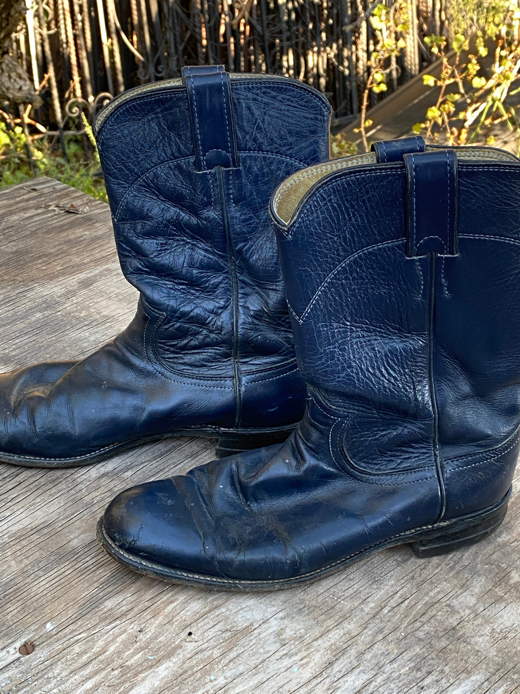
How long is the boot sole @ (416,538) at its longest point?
About 0.277 m.

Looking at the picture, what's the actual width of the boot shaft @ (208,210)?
About 0.171 m.

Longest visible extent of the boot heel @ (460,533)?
About 0.073 m.

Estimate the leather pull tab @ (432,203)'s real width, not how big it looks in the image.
About 0.031 m.

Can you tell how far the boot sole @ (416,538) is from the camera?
About 0.817 m.

